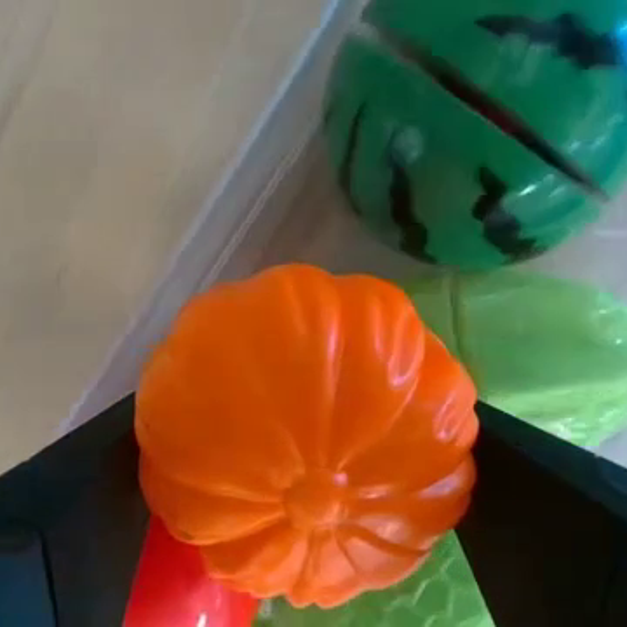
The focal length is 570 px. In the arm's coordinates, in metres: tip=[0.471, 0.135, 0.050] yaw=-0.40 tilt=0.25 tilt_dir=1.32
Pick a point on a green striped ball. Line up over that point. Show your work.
Green striped ball: at (498, 121)
Spot straight below the gripper: (301, 413)
Error right in the picture ~ 0.033 m
Error up in the picture ~ 0.053 m
Picture right, in the arm's axes = (cos(yaw), sin(yaw)) = (cos(-0.40), sin(-0.40)) = (0.921, -0.389)
Picture up, in the arm's axes = (-sin(yaw), cos(yaw)) = (0.389, 0.921)
Move = error right * picture right + error up * picture up = 0.033 * (0.921, -0.389) + 0.053 * (0.389, 0.921) = (0.051, 0.036) m
Target = tip + move = (0.471, 0.135) + (0.051, 0.036) = (0.522, 0.171) m
Distance to move = sqrt(0.051**2 + 0.036**2) = 0.062 m
Lined up to begin with (within 0.02 m)? 0.062 >= 0.02, so no
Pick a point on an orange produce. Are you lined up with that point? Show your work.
Orange produce: at (302, 427)
Spot straight below the gripper: (301, 413)
Error right in the picture ~ -0.002 m
Error up in the picture ~ 0.008 m, after correcting for the viewing angle (in raw pixels, the point is below the landing spot)
Picture right, in the arm's axes = (cos(yaw), sin(yaw)) = (cos(-0.40), sin(-0.40)) = (0.921, -0.389)
Picture up, in the arm's axes = (-sin(yaw), cos(yaw)) = (0.389, 0.921)
Move = error right * picture right + error up * picture up = -0.002 * (0.921, -0.389) + 0.008 * (0.389, 0.921) = (0.001, 0.008) m
Target = tip + move = (0.471, 0.135) + (0.001, 0.008) = (0.472, 0.143) m
Distance to move = sqrt(0.001**2 + 0.008**2) = 0.008 m
Lined up (within 0.02 m)? 0.008 < 0.02, so yes
